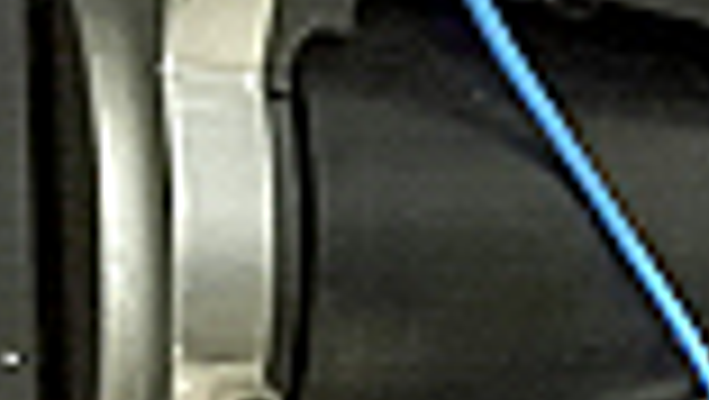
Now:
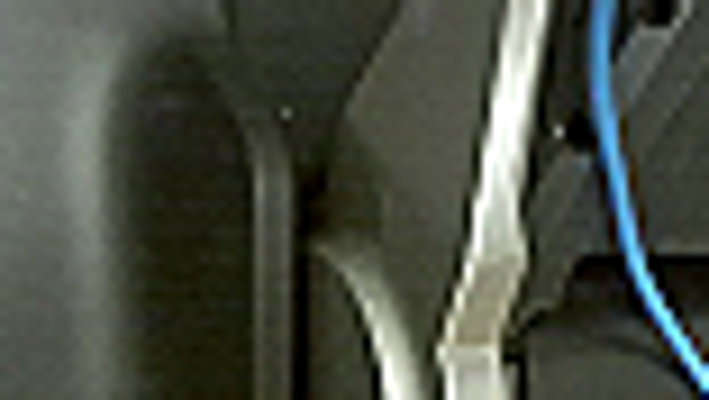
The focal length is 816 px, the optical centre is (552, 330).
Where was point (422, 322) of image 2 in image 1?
[141, 28]
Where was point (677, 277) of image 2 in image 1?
[551, 48]
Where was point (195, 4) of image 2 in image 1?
out of view
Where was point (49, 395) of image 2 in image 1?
out of view
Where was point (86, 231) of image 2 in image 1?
out of view
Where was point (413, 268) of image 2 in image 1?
out of view
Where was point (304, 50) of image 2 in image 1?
out of view
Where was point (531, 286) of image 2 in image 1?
out of view
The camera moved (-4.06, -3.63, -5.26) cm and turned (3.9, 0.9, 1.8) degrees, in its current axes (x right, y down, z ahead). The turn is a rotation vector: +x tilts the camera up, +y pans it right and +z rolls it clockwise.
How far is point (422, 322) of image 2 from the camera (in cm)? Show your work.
In image 1: (141, 28)
Lens distortion: small
Without the rotation = (141, 28) rotated by (-3.9, -0.9, -1.8) degrees = (126, 100)
Parallax in x = 126 - 422 = -296 px
Pixels from centre = 126 - 552 = -426 px
Depth = (focal length * move right - pixels from centre * move ahead) / parallax = (816 * (-4.06) - (-426) * (-5.26)) / (-296) = (-3312.96 - 2240.76) / (-296) = -5553.72 / (-296) = 18.8 cm
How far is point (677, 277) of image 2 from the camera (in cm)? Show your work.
In image 1: (551, 48)
Lens distortion: small
Without the rotation = (551, 48) rotated by (-3.9, -0.9, -1.8) degrees = (531, 109)
Parallax in y = 109 - 277 = -168 px
Pixels from centre = 109 - 330 = -221 px
Depth = (focal length * move down - pixels from centre * move ahead) / parallax = (816 * (-3.63) - (-221) * (-5.26)) / (-168) = (-2962.08 - 1162.46) / (-168) = -4124.54 / (-168) = 24.6 cm
